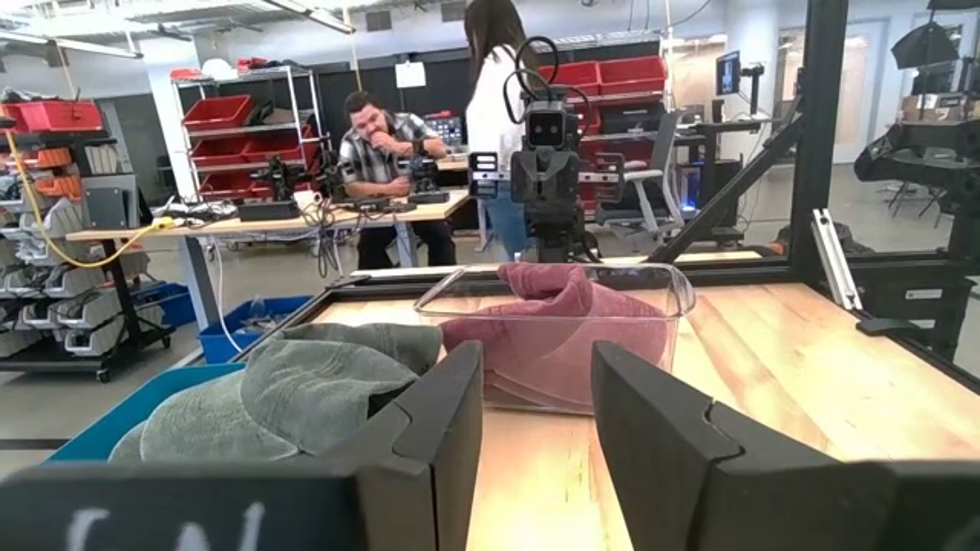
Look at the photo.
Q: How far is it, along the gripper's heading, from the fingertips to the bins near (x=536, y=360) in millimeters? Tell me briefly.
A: Estimated 299 millimeters.
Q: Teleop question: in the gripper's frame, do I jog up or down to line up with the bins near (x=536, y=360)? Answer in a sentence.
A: Move the gripper down.
